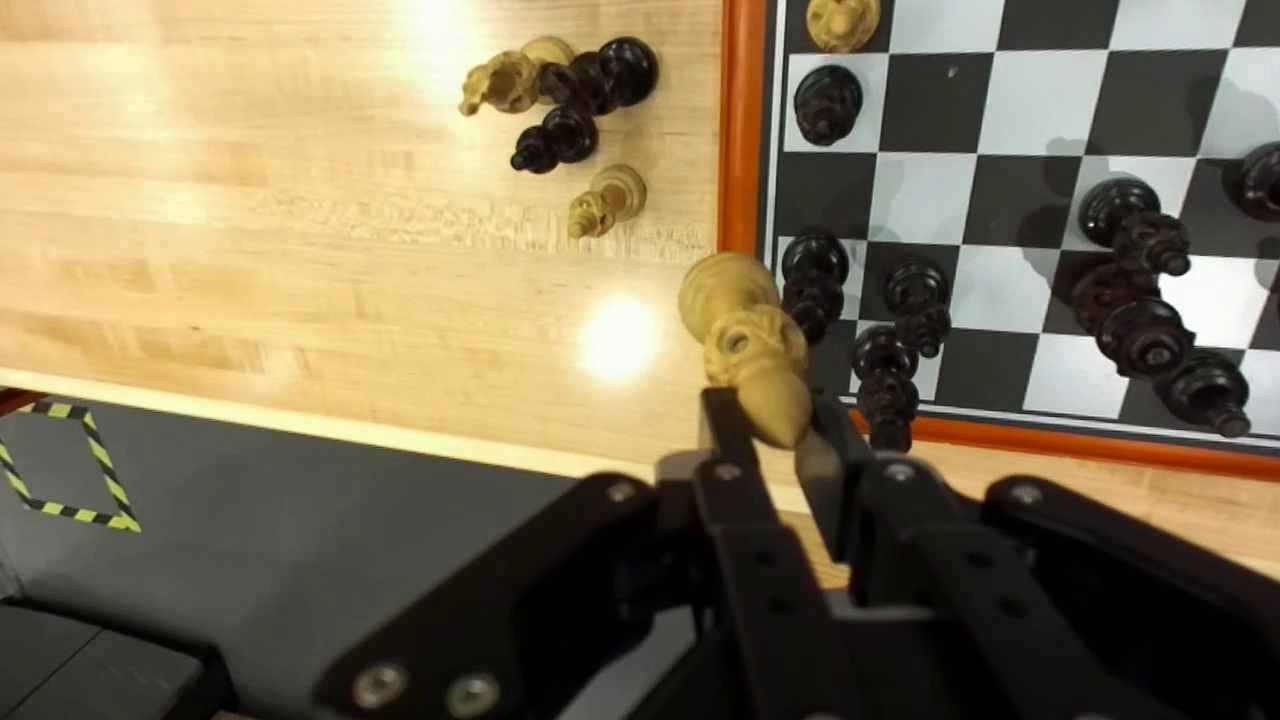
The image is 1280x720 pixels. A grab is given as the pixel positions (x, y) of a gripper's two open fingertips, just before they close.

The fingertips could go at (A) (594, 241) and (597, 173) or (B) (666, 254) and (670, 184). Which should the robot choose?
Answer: A

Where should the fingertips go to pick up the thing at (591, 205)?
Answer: [[583, 175], [619, 238]]

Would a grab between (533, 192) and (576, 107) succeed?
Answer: Yes

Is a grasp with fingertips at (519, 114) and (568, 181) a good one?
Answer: Yes

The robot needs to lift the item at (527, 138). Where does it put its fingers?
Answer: [[529, 109], [564, 182]]

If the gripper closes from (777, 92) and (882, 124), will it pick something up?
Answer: Yes

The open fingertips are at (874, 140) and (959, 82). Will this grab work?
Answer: No

